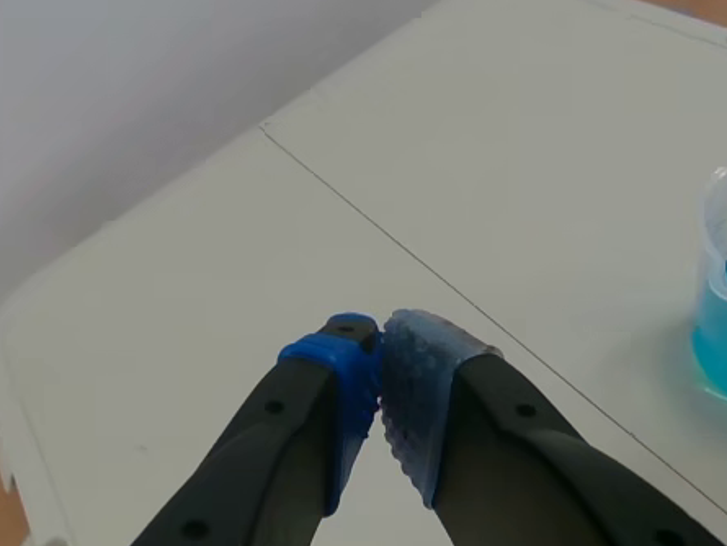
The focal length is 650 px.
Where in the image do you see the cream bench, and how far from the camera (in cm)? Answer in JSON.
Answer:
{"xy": [203, 288], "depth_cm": 42.3}

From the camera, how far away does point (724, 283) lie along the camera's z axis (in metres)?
0.26

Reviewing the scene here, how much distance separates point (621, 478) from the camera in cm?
7.1

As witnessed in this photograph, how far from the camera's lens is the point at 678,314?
327 mm

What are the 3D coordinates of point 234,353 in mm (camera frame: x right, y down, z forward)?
(-78, 49, 382)

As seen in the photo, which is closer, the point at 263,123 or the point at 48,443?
the point at 48,443

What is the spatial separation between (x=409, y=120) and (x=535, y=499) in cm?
42.5

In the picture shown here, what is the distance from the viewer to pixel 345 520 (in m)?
0.30

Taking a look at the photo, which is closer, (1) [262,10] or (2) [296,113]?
(2) [296,113]

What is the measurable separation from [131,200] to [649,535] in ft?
2.12

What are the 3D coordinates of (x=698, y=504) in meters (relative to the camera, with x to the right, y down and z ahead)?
(0.139, 0.096, 0.268)

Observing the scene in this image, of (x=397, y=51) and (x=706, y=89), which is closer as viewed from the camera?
(x=706, y=89)

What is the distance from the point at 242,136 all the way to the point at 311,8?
0.21 metres

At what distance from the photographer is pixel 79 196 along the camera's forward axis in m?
0.61

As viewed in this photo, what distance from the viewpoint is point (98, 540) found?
32.0 cm

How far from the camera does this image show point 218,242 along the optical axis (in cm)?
44.7

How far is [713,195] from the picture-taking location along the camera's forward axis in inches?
10.60

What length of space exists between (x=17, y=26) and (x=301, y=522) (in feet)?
1.80
